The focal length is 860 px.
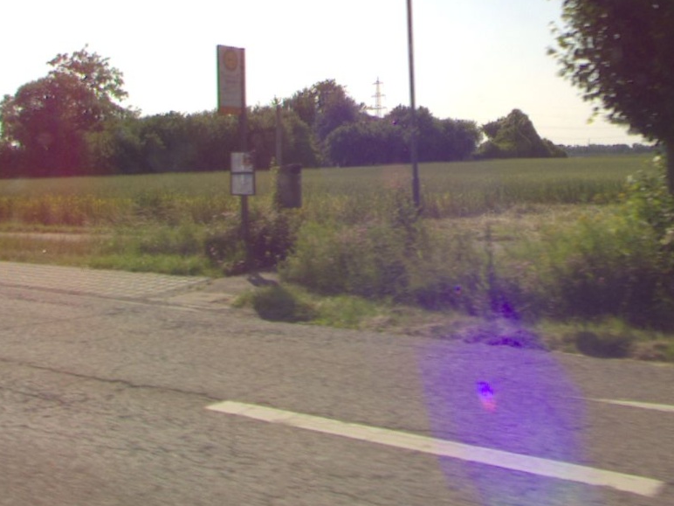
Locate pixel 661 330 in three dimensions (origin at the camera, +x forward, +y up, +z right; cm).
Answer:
(888, -79, 342)

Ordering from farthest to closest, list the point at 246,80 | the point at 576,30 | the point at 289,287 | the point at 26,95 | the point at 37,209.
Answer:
the point at 26,95
the point at 37,209
the point at 246,80
the point at 289,287
the point at 576,30

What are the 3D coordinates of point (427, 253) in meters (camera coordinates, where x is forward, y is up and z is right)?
(11.22, 0.00, 1.21)

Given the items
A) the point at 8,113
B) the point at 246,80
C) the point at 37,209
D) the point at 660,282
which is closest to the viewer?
the point at 660,282

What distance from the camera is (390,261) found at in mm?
11410

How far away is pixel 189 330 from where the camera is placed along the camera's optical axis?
8.91 meters

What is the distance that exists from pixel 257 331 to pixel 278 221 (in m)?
4.99

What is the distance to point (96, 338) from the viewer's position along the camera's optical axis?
8.59m

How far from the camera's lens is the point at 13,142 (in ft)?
224

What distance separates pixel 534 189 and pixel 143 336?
16969mm

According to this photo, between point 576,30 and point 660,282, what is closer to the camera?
point 576,30

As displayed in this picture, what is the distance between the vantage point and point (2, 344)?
8.23 metres

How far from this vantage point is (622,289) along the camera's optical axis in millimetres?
9370

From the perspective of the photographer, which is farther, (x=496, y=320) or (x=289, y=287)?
(x=289, y=287)

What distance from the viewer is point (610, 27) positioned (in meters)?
9.12

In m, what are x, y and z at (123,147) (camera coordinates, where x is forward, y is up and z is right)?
(76.45, 8.97, -18.49)

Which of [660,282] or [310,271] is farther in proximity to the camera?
[310,271]

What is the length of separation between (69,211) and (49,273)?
1105 centimetres

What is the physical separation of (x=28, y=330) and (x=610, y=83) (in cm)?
651

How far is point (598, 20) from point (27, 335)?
6468 mm

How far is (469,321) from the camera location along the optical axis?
9.32 m

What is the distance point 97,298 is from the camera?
11711mm

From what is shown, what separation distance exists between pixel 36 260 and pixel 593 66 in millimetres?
10834
